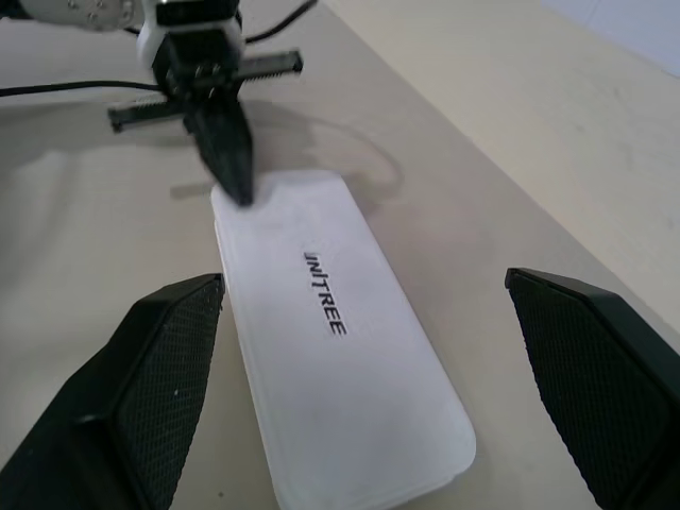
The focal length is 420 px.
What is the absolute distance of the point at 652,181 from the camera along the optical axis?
349 mm

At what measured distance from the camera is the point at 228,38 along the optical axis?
0.844 feet

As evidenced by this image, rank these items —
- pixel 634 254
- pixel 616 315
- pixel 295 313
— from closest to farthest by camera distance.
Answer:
pixel 616 315 → pixel 295 313 → pixel 634 254

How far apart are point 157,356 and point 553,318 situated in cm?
7.3

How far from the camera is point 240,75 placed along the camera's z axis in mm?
252

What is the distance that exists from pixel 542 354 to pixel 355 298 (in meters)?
0.136

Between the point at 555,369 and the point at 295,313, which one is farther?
the point at 295,313

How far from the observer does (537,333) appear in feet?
0.288

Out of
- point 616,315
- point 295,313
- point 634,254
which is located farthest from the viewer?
point 634,254

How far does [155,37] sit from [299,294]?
17.8 cm

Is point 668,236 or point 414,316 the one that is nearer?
point 414,316

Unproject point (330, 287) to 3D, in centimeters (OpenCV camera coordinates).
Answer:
(-0.1, 1.7, 22.0)

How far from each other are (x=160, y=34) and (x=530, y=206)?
276 mm

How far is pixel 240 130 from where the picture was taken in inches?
9.97

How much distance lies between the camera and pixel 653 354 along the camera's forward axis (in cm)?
6.2

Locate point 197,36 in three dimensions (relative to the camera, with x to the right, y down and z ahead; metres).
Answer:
(-0.082, -0.131, 0.250)

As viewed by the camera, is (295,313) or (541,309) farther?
(295,313)

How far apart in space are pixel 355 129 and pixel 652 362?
326mm

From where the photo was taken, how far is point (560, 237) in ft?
0.964

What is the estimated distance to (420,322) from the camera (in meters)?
0.218

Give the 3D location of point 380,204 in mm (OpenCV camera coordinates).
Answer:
(32, -34, 288)

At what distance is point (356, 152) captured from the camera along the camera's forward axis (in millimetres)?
336

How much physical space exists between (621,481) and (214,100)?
0.853 feet
